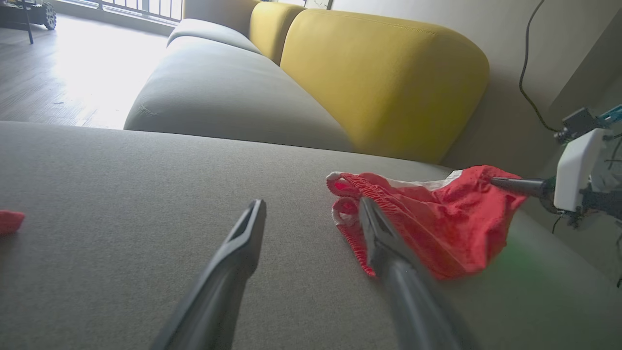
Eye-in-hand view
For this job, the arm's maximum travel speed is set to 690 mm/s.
Q1. What depth would a depth sensor at the camera report for point (296, 197)?
A1. 29.3 centimeters.

Q2. Would you say the garment located at (437, 224) sits under 21 centimeters away from the camera? Yes or no?
A2. No.

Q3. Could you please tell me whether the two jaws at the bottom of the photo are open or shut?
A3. The two jaws are open, with a clear gap between them.

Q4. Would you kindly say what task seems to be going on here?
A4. A piece of red fabric seems to be being picked up or arranged on a grey surface, possibly to fold it.

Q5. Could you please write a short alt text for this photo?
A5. Gripper jaws reach over a grey seat towards a crumpled red cloth held by another tool, with yellow backrests behind.

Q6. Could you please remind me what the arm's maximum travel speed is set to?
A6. The arm's maximum travel speed is set to 690 mm/s.

